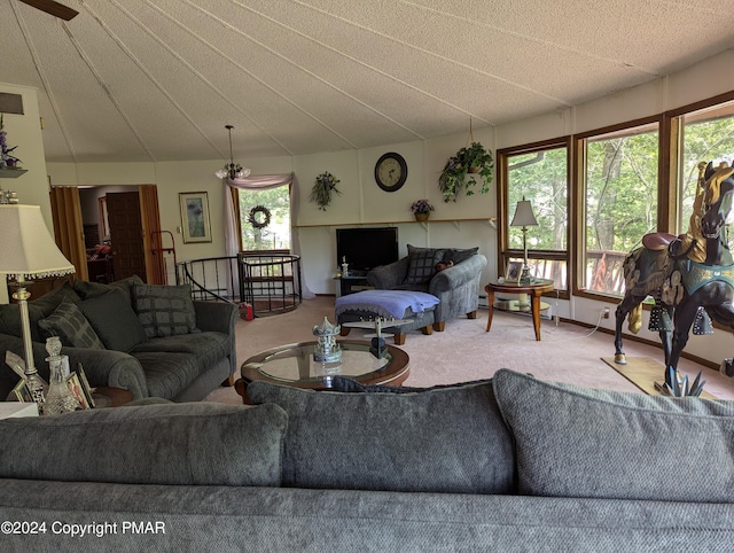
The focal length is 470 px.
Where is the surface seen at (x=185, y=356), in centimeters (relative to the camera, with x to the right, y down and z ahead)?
(-111, 49, 290)

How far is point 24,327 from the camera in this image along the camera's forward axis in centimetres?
177

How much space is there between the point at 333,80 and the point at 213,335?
9.32 feet

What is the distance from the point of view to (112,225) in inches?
346

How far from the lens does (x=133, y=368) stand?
7.32 ft

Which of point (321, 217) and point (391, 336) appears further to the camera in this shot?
point (321, 217)

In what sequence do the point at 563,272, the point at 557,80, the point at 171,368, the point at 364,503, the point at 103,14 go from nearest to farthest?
the point at 364,503 → the point at 171,368 → the point at 103,14 → the point at 557,80 → the point at 563,272

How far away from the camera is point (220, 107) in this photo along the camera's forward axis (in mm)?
5613

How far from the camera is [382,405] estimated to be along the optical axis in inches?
36.1

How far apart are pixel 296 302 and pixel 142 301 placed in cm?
404

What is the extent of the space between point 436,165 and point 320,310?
2.60m

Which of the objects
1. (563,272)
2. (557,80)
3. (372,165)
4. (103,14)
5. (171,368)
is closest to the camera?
(171,368)

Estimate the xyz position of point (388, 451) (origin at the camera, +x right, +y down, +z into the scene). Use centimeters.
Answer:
(4, 31, 85)

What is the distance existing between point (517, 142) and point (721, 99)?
2373 mm

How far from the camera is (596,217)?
499 centimetres

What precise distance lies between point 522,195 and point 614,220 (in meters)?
1.29

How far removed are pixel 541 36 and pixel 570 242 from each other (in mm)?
2439

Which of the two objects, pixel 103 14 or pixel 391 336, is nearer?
pixel 103 14

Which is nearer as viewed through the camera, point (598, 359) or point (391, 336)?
point (598, 359)

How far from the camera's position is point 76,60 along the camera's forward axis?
14.3 feet

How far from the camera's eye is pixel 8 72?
4.41 metres

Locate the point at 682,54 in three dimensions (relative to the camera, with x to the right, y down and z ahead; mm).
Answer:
(2354, -1653, 3525)

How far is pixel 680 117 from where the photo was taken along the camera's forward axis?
3938 millimetres
